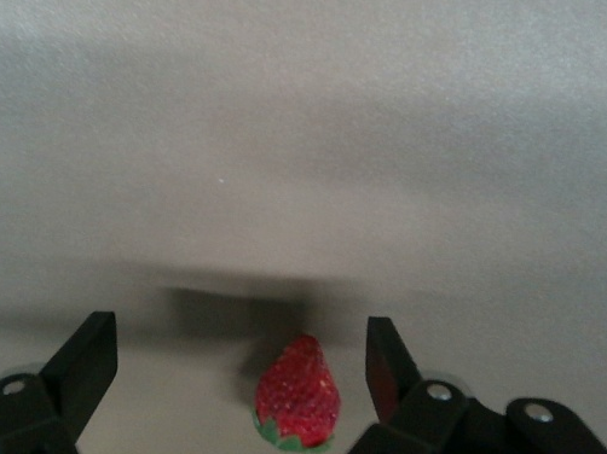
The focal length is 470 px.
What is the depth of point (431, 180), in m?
0.163
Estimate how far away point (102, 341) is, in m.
0.141
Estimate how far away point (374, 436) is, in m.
0.085
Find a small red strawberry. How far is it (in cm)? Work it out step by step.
Location: (298, 396)
Edge pixels: (258, 388), (338, 397)
Apparent span = sqrt((338 - 258)**2 + (397 - 388)**2) = 81 px
Real span ~ 2.8 cm
Depth = focal length * real span / apparent span = 470 * 2.8 / 81 = 16.2 cm
